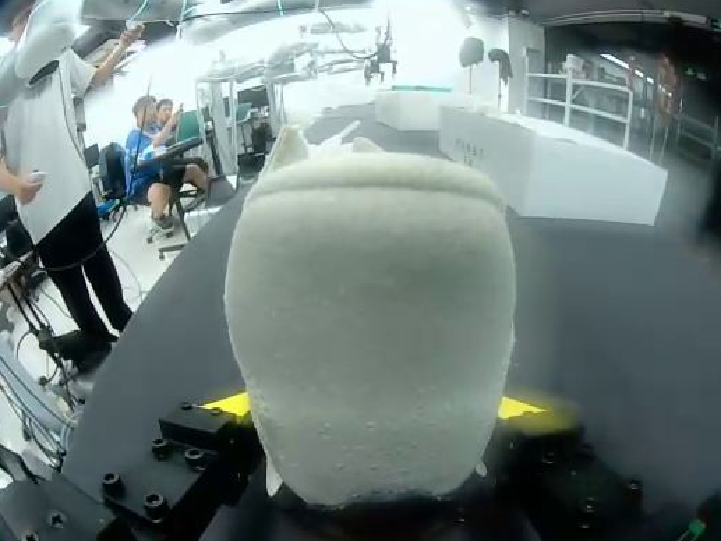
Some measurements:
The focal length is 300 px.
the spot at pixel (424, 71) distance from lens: 3469mm.
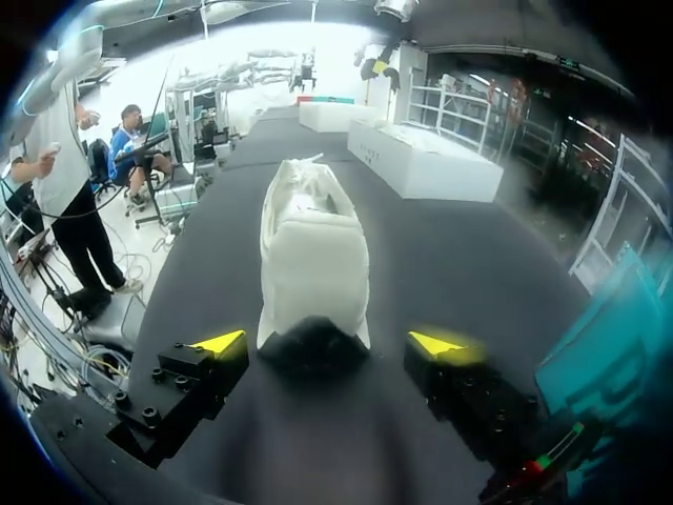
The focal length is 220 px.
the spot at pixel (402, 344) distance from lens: 175mm.
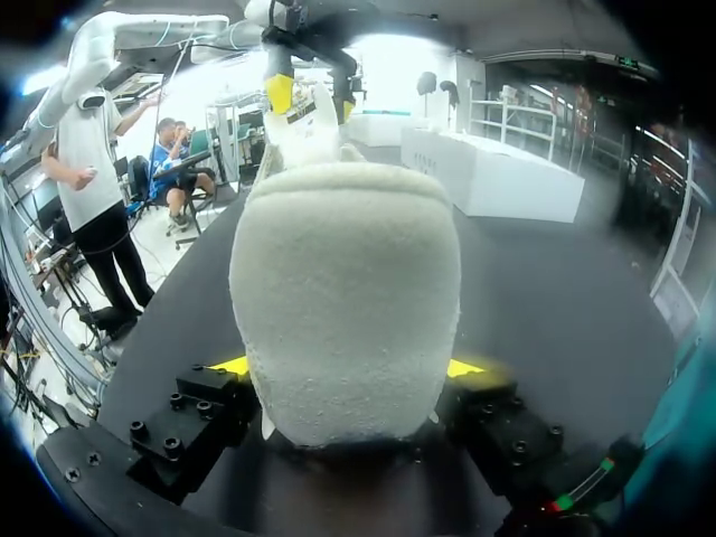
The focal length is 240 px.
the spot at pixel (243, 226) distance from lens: 57mm.
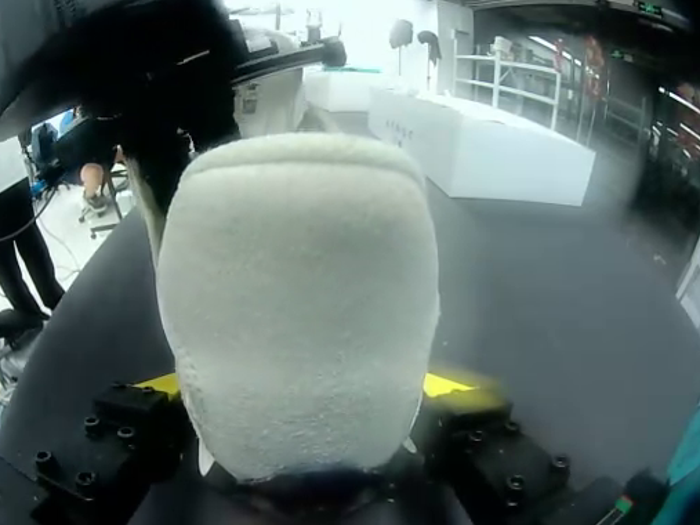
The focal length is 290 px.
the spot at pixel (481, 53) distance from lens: 3594mm.
